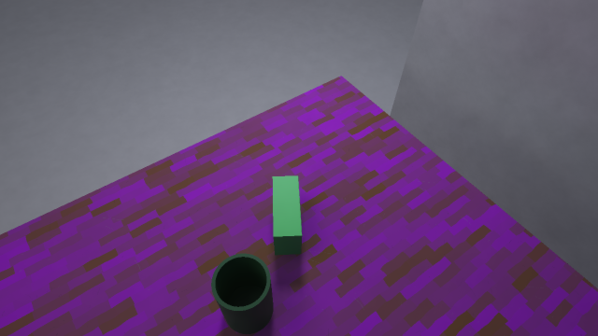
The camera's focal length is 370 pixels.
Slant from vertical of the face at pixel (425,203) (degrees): 90
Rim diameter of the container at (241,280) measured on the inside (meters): 0.056
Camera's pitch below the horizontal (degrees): 52
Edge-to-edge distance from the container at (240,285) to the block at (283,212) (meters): 0.048
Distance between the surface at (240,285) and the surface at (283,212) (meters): 0.109
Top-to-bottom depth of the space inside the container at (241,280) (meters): 0.087
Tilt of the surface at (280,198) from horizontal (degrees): 0
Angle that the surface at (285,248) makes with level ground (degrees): 90
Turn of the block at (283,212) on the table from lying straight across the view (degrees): 87
